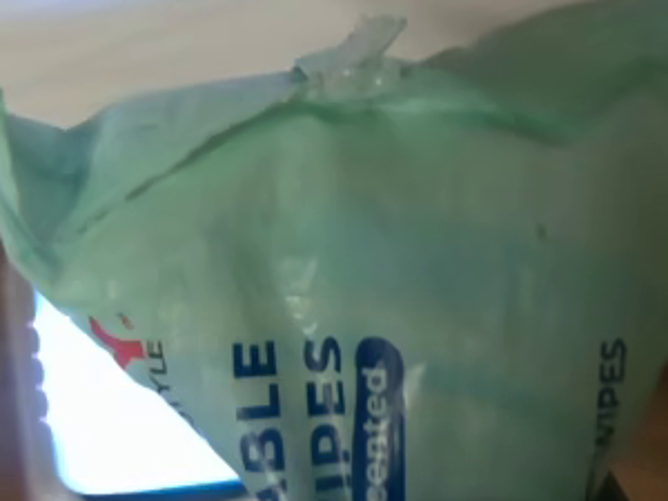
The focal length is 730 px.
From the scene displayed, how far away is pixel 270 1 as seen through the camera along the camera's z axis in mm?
304

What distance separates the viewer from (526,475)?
6.2 cm

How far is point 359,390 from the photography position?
0.204 ft

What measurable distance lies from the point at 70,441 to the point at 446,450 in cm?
16.7

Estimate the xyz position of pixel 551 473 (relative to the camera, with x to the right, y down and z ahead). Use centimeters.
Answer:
(1.9, 1.9, 6.2)

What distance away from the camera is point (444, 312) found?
0.062 m

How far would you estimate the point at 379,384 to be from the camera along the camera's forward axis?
0.204ft

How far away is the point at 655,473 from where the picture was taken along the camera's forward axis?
0.216m

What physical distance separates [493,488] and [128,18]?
12.09 inches

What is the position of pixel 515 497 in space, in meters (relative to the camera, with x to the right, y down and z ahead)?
(0.017, 0.024, 0.068)

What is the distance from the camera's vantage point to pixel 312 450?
6.3 centimetres

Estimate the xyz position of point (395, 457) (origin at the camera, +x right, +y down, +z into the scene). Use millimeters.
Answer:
(5, 18, 62)

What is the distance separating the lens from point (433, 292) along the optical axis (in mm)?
62

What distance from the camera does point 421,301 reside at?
2.45 inches
